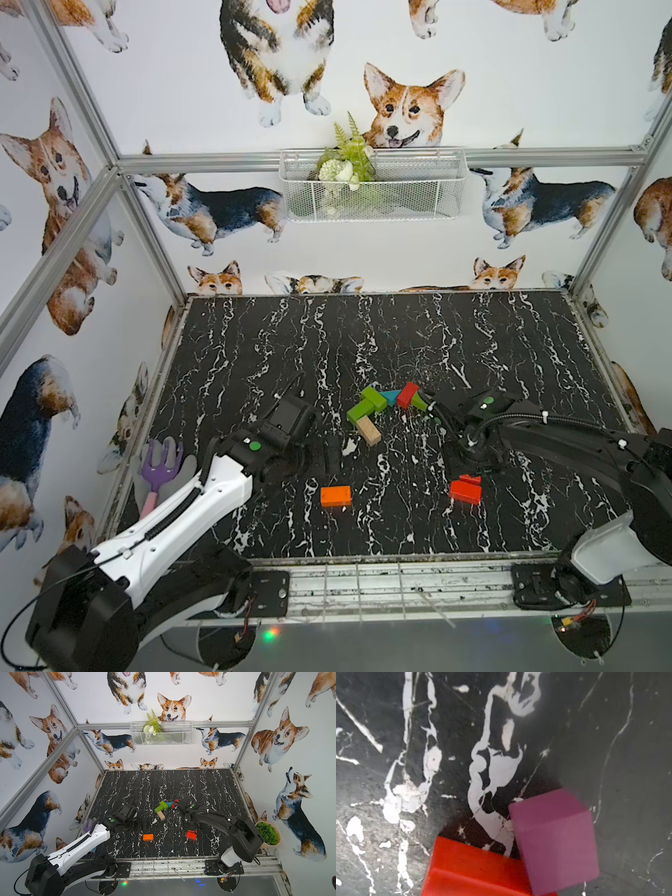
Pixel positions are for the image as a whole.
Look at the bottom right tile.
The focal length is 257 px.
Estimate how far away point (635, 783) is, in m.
0.127
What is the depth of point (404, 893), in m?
0.137
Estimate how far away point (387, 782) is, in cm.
11.7
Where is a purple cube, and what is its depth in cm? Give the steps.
Location: (554, 840)
Opposite edges: (520, 851), (594, 829)
Size in the image = √((594 − 520)² + (851 − 829)²) = 77 px
Physical size ≈ 3.0 cm
Depth = focal length × physical size ÷ size in the image = 257 × 3.0 ÷ 77 = 10.0 cm
